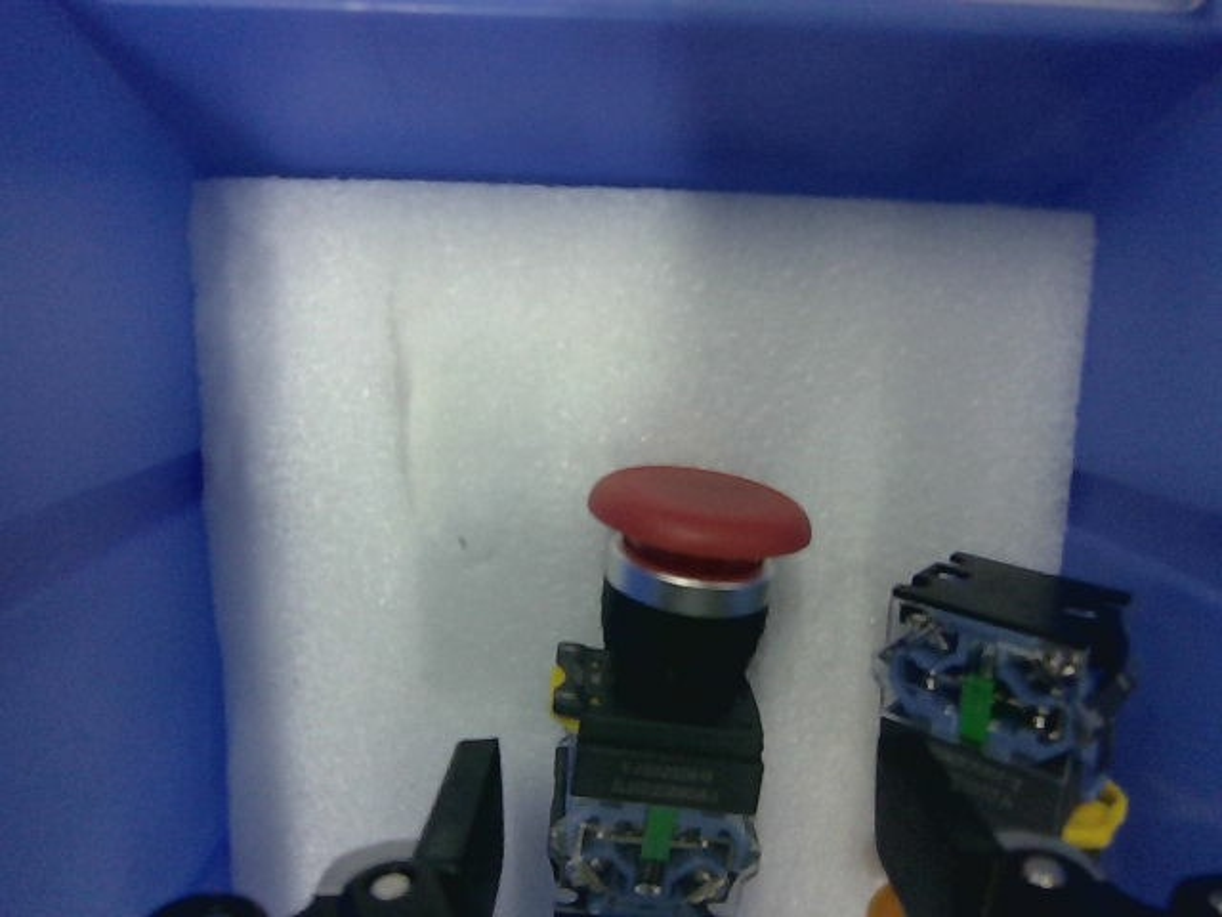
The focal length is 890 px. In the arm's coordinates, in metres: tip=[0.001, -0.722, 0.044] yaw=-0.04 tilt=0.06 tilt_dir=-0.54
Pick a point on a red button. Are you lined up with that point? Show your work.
Red button: pixel (697, 572)
Where the gripper would land: (685, 779)
Error right in the picture ≈ 0.002 m
Error up in the picture ≈ 0.040 m
Picture right, in the arm's axes = (cos(yaw), sin(yaw)) = (cos(-0.04), sin(-0.04)) = (0.999, -0.040)
Picture up, in the arm's axes = (-sin(yaw), cos(yaw)) = (0.040, 0.999)
Move = error right · picture right + error up · picture up = 0.002 · (0.999, -0.040) + 0.040 · (0.040, 0.999) = (0.004, 0.040) m
New position = tip + move = (0.001, -0.722) + (0.004, 0.040) = (0.005, -0.682) m
Distance to move = √(0.004² + 0.040²) = 0.040 m
Lined up (within 0.02 m)? 0.040 ≥ 0.02, so no
